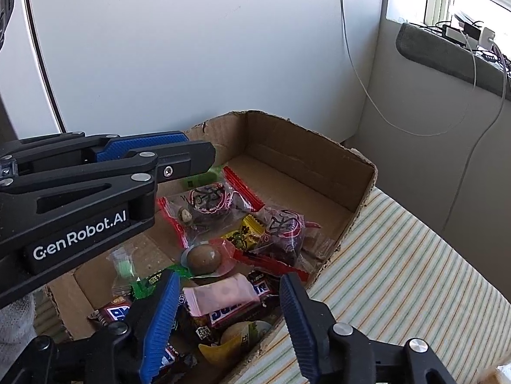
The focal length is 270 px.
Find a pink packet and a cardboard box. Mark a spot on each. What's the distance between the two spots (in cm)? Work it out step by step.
Pink packet: at (231, 291), depth ~ 17.7 cm
Cardboard box: at (296, 169), depth ~ 28.3 cm
Gap in the image plane ~ 12.3 cm
Depth gap = 28.3 - 17.7 = 10.6 cm
Distance = sqrt(gap in the image plane**2 + depth gap**2) = sqrt(12.3**2 + 10.6**2) = 16.2 cm
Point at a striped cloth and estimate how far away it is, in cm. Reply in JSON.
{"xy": [395, 281], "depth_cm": 20.1}
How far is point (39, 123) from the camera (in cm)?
17.4
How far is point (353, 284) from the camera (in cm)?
20.3
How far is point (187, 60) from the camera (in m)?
0.240
